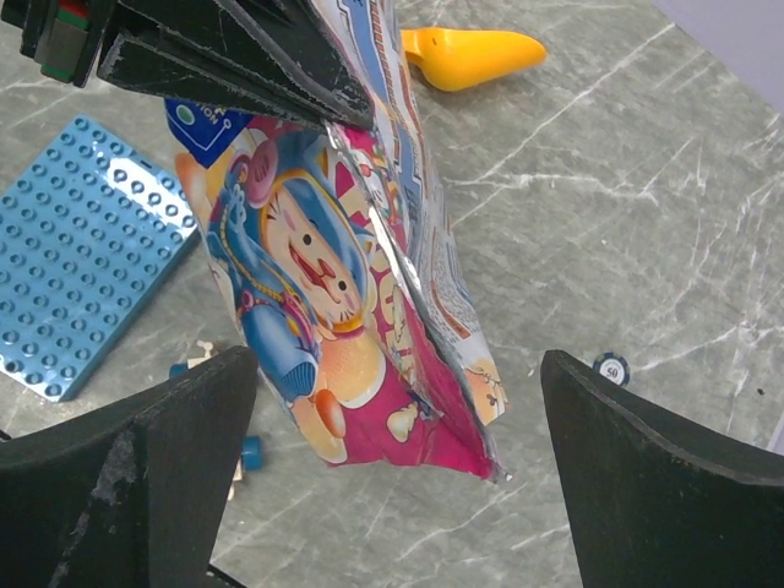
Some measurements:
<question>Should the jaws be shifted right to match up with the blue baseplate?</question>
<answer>No.</answer>
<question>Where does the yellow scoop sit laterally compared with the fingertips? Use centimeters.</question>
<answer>Right: 4.5 cm.</answer>
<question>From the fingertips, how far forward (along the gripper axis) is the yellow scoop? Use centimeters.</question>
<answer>37.9 cm.</answer>
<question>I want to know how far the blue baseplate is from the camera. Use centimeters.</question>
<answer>39.9 cm.</answer>
